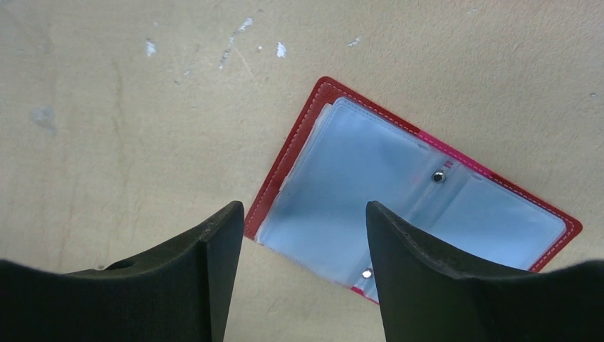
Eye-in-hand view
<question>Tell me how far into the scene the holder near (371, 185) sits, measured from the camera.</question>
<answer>Maybe 17.3 centimeters.</answer>
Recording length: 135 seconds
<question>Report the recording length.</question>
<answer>The recording length is 135 seconds.</answer>
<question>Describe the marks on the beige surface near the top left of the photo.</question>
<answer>The surface has scattered pale, whitish scuffs and chipped spots.</answer>
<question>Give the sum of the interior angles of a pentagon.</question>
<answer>540 degrees</answer>
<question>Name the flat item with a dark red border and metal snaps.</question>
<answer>A snap-fastened pouch or wallet</answer>
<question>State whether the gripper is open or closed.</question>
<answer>Open</answer>
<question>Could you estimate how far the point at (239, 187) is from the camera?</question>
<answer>I'd say 18.4 centimeters.</answer>
